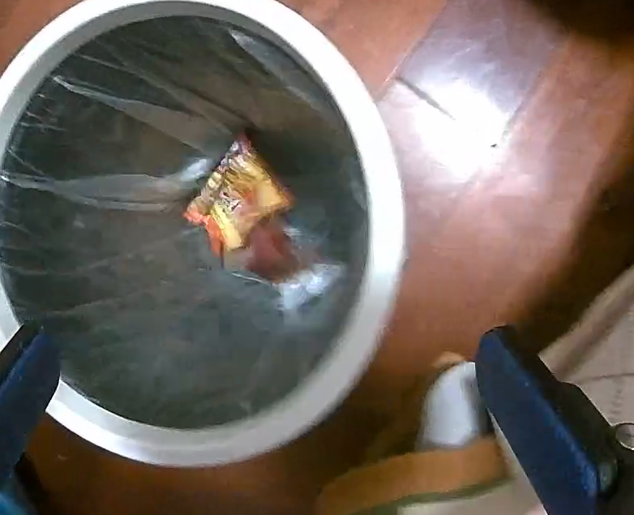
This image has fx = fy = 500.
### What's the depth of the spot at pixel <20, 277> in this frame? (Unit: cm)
27.4

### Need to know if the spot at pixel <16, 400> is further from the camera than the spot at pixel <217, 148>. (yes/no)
no

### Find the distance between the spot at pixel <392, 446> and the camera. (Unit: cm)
44.8

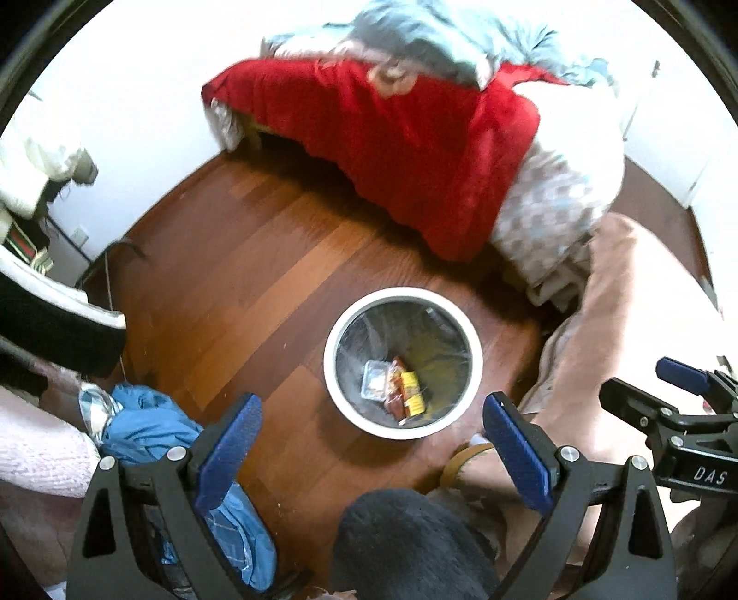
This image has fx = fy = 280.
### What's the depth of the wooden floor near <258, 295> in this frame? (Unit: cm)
81.4

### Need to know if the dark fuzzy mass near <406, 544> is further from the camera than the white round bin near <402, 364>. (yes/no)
no

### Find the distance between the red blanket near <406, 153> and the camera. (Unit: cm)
60.9

